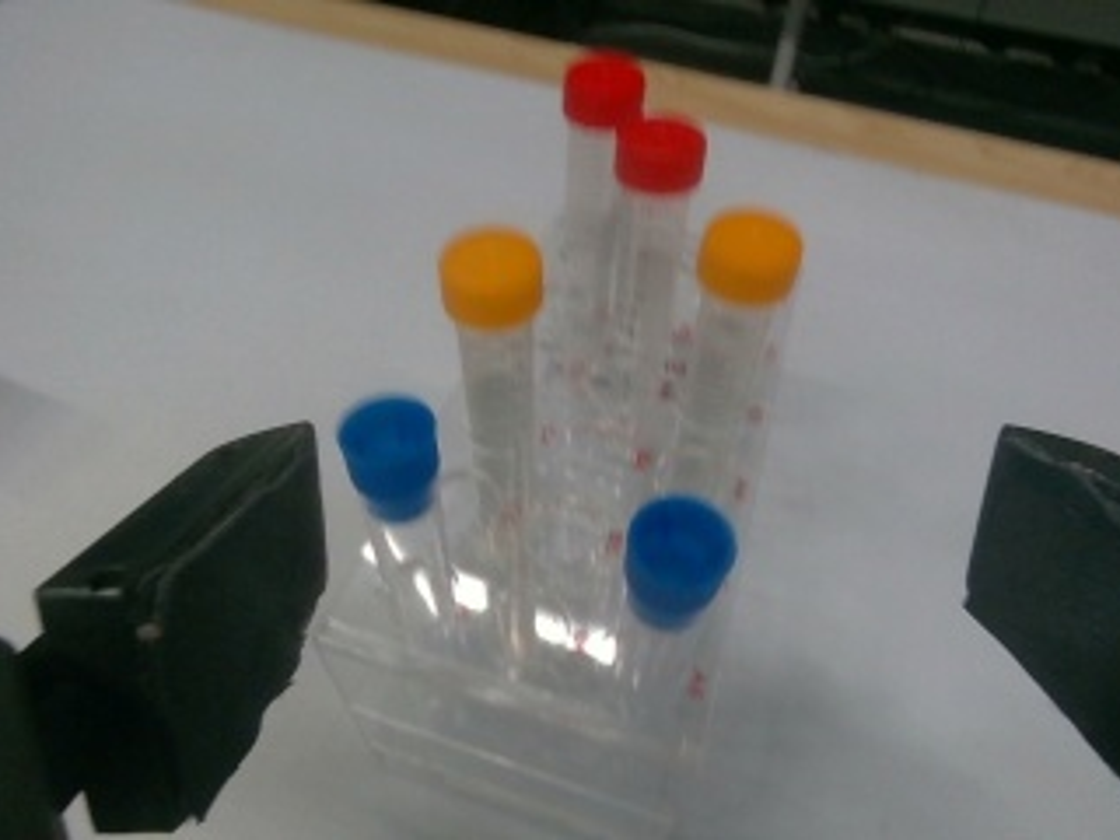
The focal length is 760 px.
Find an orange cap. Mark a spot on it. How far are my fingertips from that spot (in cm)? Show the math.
Where the fingertips would meet: pixel (629, 463), depth ≈ 11.2 cm
Orange cap: pixel (491, 271), depth ≈ 14.7 cm
Ahead = object depth - fingertip depth = 14.7 - 11.2 = 3.5 cm
Right of the fingertips ≈ -2.4 cm
Down from the fingertips ≈ -3.5 cm
Total distance = √(ahead² + right² + down²) = √(3.5² + (-2.4)² + (-3.5)²) = 5.5 cm
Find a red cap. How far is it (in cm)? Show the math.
Pixel: (603, 78)
Edge pixels: (565, 91), (642, 91)
Size in pixels = 642 - 565 = 77 px
Physical size ≈ 1.9 cm
Depth = focal length × physical size / size in pixels = 760 × 1.9 / 77 = 18.8 cm
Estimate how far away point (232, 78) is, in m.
0.445
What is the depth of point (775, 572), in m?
0.246
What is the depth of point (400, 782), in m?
0.199
